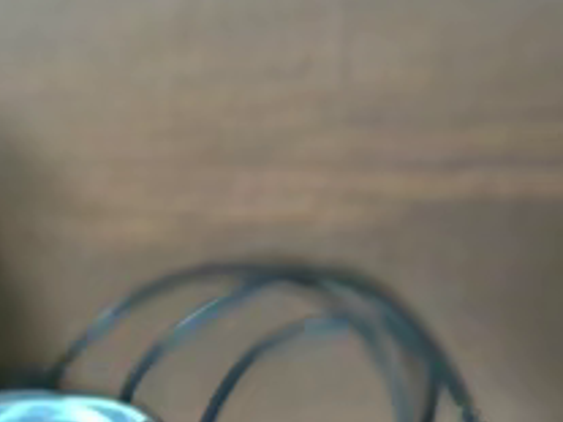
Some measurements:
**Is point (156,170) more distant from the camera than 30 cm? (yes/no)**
yes

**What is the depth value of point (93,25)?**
53 cm

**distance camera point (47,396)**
41 cm

